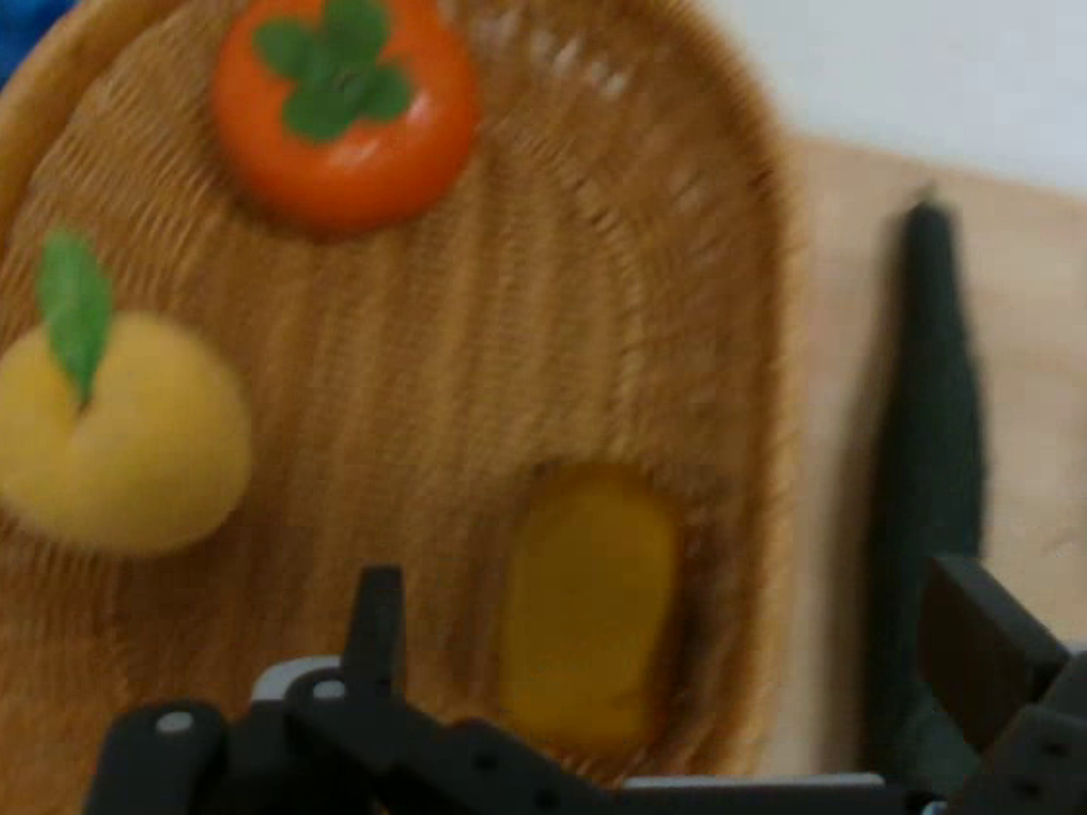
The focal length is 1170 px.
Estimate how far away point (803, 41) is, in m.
0.448
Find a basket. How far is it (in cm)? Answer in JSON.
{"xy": [428, 386], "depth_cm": 41.1}
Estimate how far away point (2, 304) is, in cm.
38.5
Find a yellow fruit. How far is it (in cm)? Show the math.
Position in the image: (113, 453)
Endpoints: (12, 344), (217, 527)
Apparent size = sqrt((217 - 12)**2 + (527 - 344)**2) = 275 px
True size ~ 8.1 cm
Distance = focal length * true size / apparent size = 1170 * 8.1 / 275 = 34.5 cm
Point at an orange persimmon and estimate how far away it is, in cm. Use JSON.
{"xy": [349, 105], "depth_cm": 38.5}
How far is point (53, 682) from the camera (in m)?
0.384
